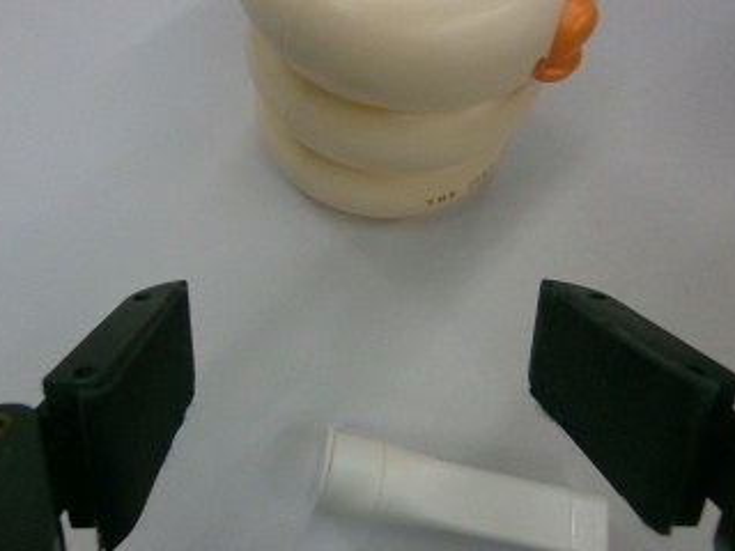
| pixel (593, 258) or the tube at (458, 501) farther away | Pixel (593, 258). |
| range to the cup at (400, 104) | 13.1 cm. |
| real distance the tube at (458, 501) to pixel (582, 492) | 4.0 cm. |
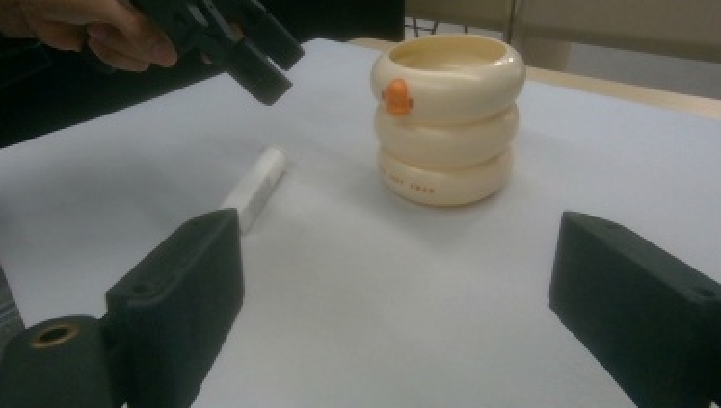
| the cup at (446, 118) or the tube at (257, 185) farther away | The tube. |
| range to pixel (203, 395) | 20.4 cm. |
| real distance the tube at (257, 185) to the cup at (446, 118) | 14.9 cm. |
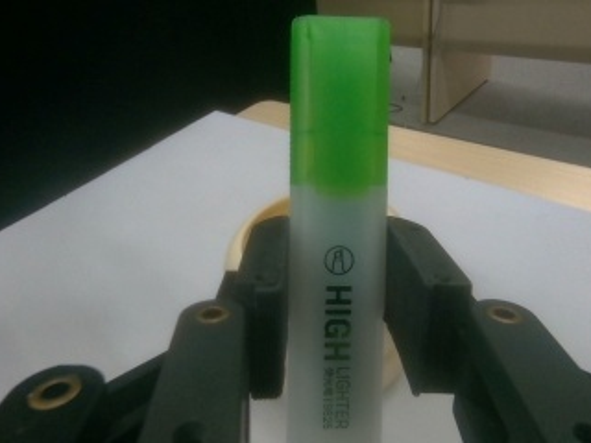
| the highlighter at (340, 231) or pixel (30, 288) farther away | Pixel (30, 288). |
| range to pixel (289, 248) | 8.6 cm. |
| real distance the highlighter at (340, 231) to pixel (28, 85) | 70.9 cm. |
